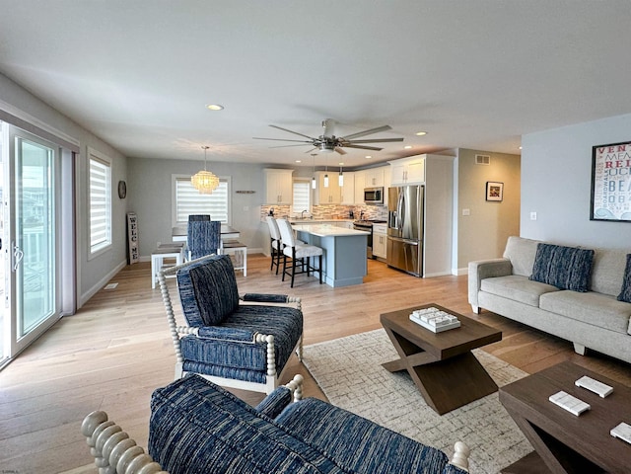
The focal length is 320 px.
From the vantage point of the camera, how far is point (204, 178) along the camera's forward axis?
625cm

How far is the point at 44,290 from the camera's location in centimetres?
344

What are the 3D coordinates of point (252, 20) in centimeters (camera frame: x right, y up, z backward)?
(-37, 128, -187)

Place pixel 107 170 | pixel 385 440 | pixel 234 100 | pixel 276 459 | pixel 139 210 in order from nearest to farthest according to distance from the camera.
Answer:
1. pixel 276 459
2. pixel 385 440
3. pixel 234 100
4. pixel 107 170
5. pixel 139 210

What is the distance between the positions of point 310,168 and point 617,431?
7993mm

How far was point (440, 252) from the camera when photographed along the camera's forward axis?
6027mm

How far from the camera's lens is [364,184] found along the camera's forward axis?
26.7 feet

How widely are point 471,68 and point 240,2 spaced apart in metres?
1.80

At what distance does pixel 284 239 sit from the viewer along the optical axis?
548 centimetres

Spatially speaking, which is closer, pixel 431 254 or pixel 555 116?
pixel 555 116

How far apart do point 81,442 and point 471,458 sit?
7.00ft

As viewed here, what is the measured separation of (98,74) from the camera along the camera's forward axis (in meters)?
2.62

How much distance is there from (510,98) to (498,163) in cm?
349

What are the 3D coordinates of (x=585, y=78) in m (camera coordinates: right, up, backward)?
(2.25, 1.32, -2.65)

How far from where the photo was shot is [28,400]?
2158 millimetres

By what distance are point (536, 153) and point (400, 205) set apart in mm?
2312

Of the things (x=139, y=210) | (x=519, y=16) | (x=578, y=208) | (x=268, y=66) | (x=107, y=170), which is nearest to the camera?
(x=519, y=16)

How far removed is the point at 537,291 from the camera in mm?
3195

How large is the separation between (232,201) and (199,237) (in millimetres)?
2741

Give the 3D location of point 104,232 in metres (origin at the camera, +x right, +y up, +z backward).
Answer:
(-3.62, 0.08, -5.43)

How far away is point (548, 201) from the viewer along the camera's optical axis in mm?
4469

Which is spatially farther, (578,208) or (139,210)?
(139,210)

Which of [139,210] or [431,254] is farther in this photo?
[139,210]
